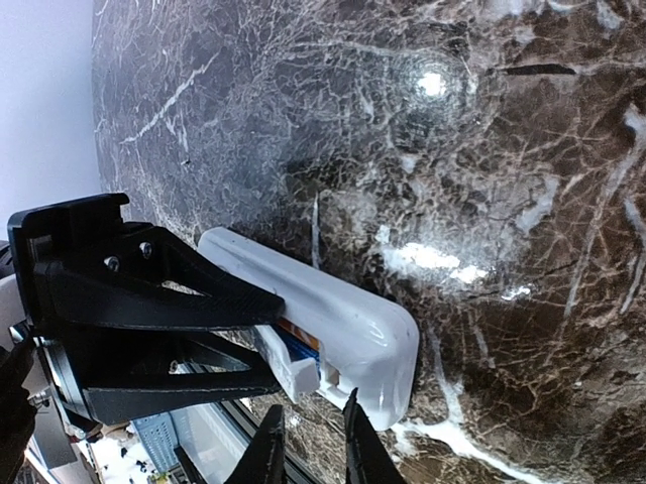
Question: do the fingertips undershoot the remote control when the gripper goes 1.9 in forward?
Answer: No.

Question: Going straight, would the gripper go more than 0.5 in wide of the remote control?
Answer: Yes.

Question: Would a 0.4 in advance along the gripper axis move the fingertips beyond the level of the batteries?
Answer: No.

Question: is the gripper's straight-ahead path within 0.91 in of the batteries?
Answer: Yes.

